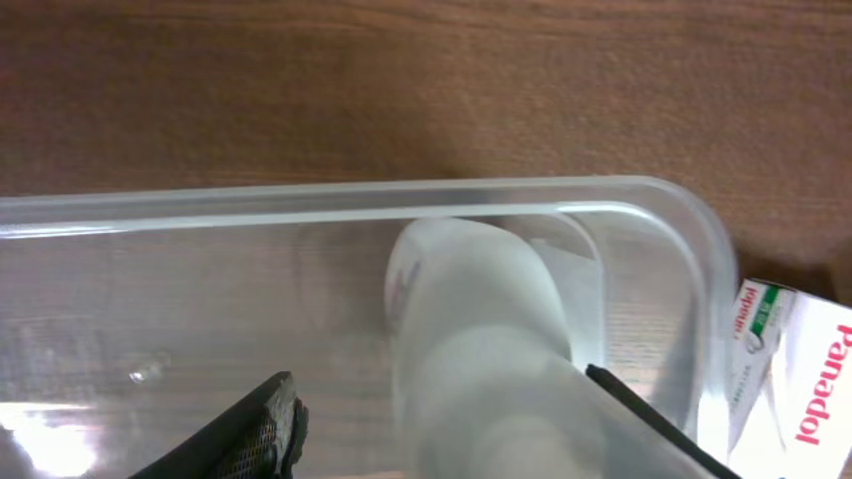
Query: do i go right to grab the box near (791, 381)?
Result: yep
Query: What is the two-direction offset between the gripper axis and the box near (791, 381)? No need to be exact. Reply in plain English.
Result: The alignment correction needed for the box near (791, 381) in the end effector's frame is 5 inches right and 2 inches down.
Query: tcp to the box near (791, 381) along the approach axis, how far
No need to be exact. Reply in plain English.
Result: Depth-wise, along the approach, the box near (791, 381) lies in front of the fingers by 2 inches.
